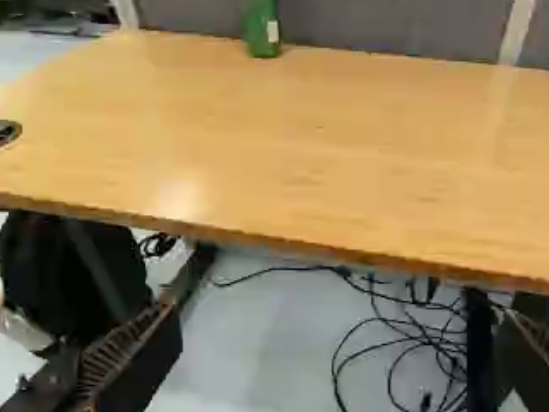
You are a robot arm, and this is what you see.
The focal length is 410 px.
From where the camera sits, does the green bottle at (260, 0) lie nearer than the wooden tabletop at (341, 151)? no
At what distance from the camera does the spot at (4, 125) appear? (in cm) about 64.8 cm
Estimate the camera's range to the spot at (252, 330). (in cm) about 112.2 cm
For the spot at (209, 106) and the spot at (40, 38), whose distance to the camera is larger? the spot at (40, 38)
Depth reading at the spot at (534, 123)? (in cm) about 58.5 cm
